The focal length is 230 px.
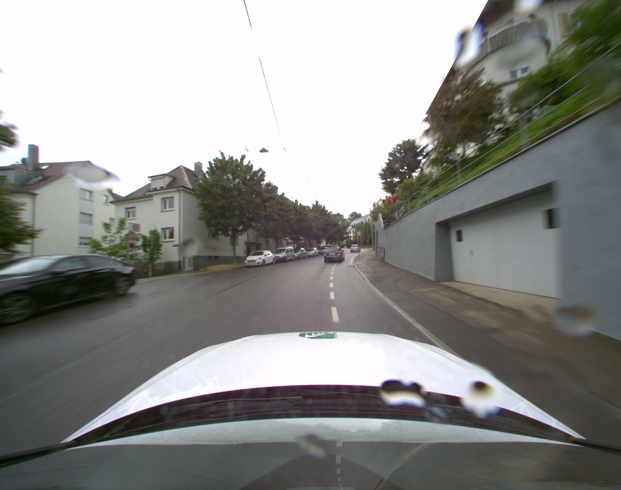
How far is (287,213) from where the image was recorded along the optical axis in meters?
30.4

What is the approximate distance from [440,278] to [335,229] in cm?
5117

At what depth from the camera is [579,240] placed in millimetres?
3727

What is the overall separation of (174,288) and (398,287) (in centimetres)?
832

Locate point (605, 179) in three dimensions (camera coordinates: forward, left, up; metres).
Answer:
(3.40, -4.25, 0.93)

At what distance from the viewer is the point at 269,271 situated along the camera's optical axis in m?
14.2

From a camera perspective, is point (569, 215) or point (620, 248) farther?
point (569, 215)

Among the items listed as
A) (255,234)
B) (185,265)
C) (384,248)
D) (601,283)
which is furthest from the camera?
(255,234)

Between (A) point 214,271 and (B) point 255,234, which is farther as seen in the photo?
(B) point 255,234

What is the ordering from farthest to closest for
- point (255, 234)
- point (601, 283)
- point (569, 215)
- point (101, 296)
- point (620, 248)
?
point (255, 234) > point (101, 296) > point (569, 215) > point (601, 283) > point (620, 248)

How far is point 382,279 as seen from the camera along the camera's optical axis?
986 centimetres

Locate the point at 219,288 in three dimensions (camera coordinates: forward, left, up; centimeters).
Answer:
(836, 344, -160)

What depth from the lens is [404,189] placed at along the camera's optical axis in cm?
1700

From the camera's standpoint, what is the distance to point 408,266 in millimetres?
11729

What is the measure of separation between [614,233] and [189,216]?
24.3 meters

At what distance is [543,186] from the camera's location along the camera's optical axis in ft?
15.4

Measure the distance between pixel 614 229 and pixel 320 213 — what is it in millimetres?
49695

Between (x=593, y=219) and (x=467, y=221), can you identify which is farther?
(x=467, y=221)

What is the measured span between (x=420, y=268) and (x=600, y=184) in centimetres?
693

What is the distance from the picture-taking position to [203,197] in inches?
778

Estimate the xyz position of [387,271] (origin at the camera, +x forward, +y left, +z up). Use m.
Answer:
(11.81, -3.70, -1.42)

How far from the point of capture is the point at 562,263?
3970mm

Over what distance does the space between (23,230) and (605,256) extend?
58.8 ft
